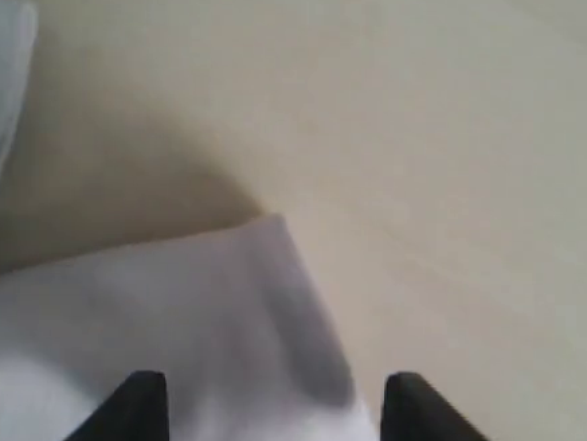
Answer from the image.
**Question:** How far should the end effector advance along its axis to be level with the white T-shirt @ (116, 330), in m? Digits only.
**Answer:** 0.027

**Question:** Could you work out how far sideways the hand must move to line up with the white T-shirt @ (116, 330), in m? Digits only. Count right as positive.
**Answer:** -0.033

